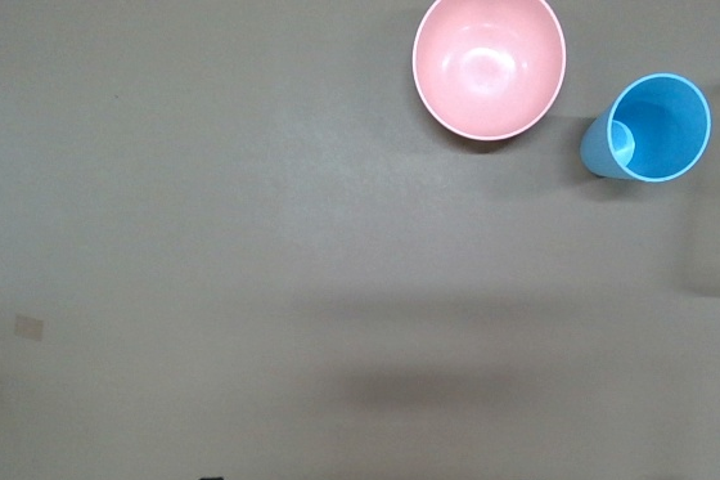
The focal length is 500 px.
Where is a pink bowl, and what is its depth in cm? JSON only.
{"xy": [487, 57], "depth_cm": 46.8}
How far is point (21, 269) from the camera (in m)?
0.515
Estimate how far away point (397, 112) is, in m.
0.490
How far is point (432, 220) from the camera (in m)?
0.509
